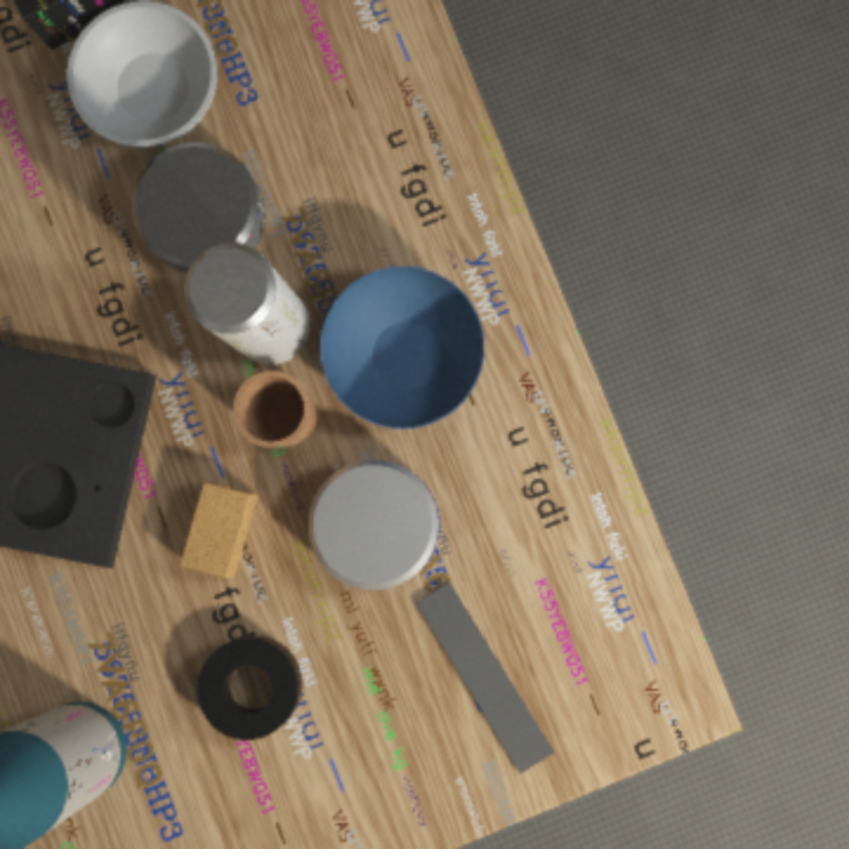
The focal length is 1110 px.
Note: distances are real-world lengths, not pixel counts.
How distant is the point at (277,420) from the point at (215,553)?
0.10 m
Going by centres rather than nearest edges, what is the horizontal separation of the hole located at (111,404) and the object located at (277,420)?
0.12 m
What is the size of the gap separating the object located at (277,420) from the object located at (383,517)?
0.03 m
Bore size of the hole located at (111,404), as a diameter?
0.03 m
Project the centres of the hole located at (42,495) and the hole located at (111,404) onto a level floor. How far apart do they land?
0.08 m
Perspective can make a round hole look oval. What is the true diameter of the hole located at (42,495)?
0.05 m
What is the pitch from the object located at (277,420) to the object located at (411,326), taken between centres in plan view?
0.09 m
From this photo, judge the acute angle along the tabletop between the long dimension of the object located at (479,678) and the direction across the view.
58 deg
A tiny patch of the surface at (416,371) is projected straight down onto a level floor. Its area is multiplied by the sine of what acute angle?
89 deg
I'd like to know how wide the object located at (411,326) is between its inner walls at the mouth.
0.11 m
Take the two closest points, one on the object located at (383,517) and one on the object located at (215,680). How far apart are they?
0.06 m
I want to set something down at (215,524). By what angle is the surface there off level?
0 deg
